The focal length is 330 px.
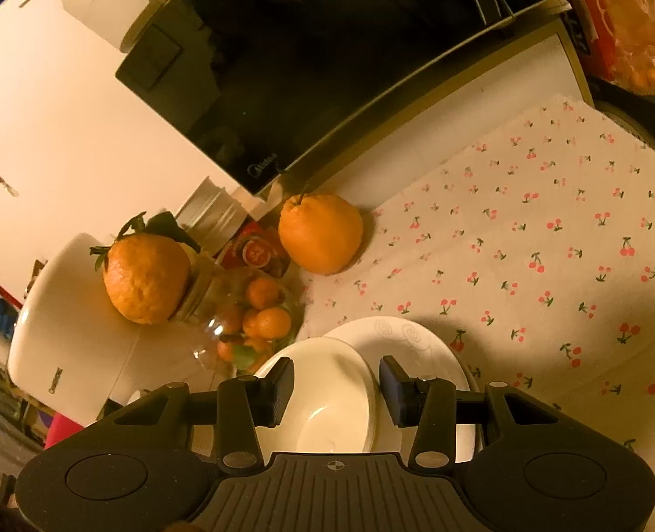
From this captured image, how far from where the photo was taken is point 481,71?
30.9 cm

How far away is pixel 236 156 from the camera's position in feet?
1.12

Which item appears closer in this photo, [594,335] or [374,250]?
[594,335]

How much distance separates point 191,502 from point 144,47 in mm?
382

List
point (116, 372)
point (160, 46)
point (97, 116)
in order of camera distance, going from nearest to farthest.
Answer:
point (160, 46), point (116, 372), point (97, 116)

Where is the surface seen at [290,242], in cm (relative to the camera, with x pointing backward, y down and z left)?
(-36.0, -2.6, 4.0)

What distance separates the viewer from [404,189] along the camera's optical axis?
1.294ft

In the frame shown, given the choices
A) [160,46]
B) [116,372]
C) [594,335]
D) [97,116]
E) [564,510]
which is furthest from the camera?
[97,116]

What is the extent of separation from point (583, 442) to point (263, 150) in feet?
1.18

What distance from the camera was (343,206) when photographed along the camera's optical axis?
36.2 cm

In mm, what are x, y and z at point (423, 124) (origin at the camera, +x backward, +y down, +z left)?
(-361, -174, -115)

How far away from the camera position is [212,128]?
31.9 centimetres

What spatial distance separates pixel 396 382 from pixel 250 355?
26.5 cm

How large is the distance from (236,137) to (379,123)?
0.17 metres

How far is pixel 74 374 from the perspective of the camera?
0.28 metres

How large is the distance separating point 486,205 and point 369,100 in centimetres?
15.7

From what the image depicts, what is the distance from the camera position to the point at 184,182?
17.56 inches

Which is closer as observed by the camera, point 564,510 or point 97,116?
point 564,510

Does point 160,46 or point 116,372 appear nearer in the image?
point 160,46

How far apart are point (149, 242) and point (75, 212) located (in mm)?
358

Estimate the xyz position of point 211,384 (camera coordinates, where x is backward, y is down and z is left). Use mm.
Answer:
(-381, 150, 150)

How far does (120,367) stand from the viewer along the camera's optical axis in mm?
309

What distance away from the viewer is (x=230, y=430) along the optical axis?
6.4 cm
